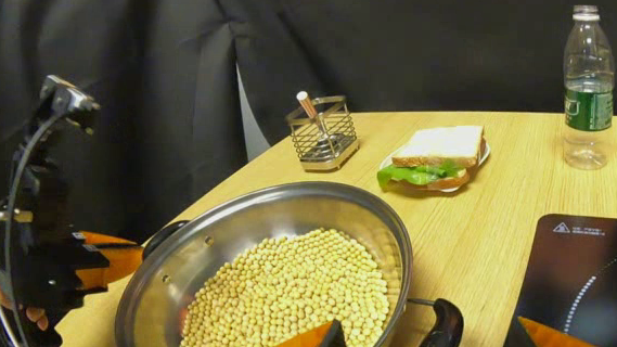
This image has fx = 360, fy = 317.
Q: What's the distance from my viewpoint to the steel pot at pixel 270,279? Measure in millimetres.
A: 319
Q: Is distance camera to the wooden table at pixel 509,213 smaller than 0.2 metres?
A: No.
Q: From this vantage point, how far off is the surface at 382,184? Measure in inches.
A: 18.4
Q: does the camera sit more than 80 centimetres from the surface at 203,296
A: No.
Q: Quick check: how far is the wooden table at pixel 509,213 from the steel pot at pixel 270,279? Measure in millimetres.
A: 261
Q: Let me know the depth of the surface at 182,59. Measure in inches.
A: 33.5
